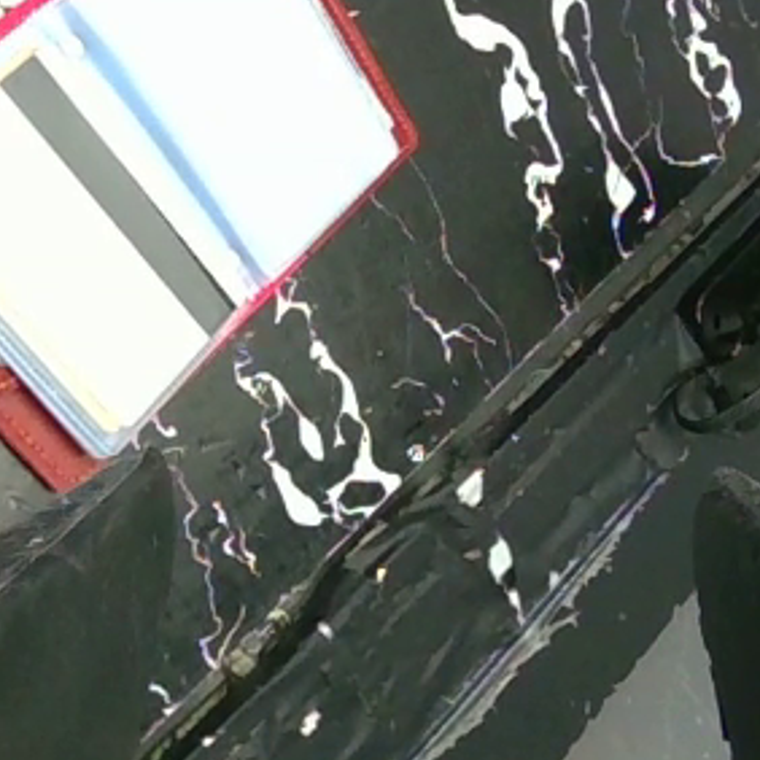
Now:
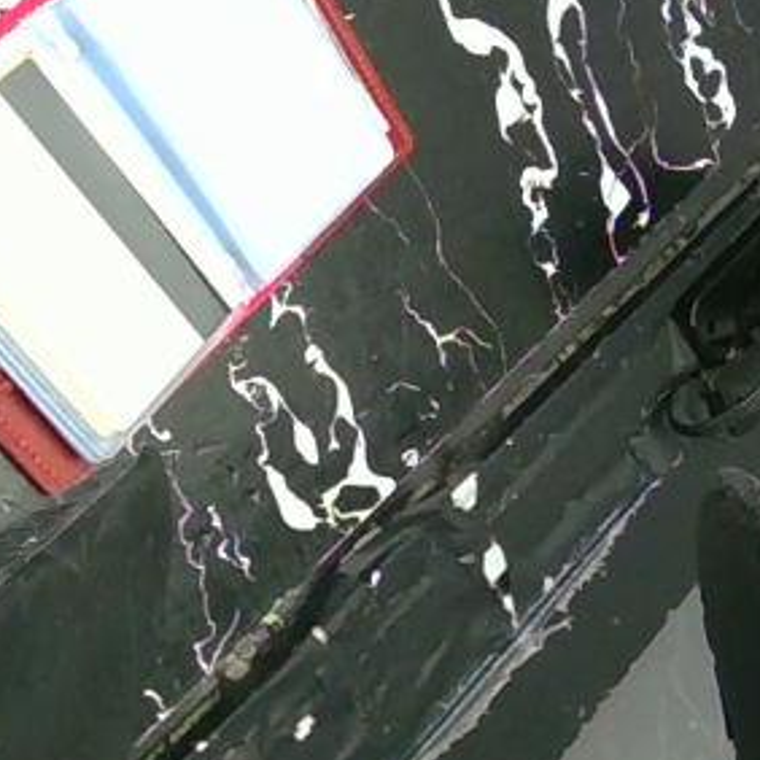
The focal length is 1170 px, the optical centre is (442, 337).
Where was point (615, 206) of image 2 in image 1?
[620, 201]
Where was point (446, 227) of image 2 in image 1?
[451, 223]
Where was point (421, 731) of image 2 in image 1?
[427, 727]
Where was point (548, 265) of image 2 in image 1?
[553, 261]
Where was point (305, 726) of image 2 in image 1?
[312, 721]
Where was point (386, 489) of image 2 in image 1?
[392, 485]
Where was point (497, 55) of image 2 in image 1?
[501, 51]
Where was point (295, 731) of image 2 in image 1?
[301, 726]
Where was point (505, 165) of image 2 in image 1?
[510, 161]
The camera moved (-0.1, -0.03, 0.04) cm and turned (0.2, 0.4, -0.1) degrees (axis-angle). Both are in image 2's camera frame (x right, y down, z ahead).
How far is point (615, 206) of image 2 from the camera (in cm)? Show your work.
Same point in image 1: (620, 201)
Lens distortion: small
With the camera's turn undone = (620, 201) rotated by (-0.2, -0.4, 0.1) degrees = (612, 206)
Disparity in x = 612 - 615 = -3 px, too small to triangulate
Depth by eye: about 44.8 cm
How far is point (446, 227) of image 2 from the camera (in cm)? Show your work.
Same point in image 1: (451, 223)
Lens distortion: small
With the camera's turn undone = (451, 223) rotated by (-0.2, -0.4, 0.1) degrees = (443, 227)
Disparity in x = 443 - 446 = -3 px, too small to triangulate
Depth by eye: about 39.1 cm
